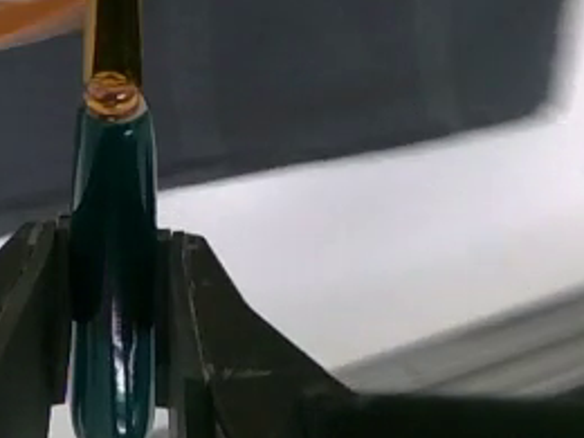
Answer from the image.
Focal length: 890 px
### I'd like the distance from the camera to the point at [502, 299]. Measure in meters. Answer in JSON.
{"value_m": 0.43}

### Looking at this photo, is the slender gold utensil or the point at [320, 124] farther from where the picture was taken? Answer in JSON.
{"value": "point at [320, 124]"}

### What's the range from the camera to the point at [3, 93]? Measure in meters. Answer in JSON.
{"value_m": 0.27}

